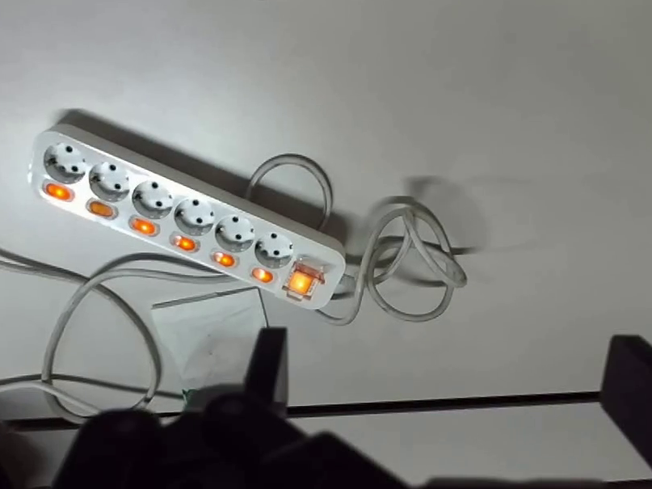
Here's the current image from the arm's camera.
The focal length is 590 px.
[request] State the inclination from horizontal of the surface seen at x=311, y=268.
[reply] ~14 deg
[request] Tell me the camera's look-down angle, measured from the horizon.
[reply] ~65 deg
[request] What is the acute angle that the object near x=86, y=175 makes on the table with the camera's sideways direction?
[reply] ~24 deg
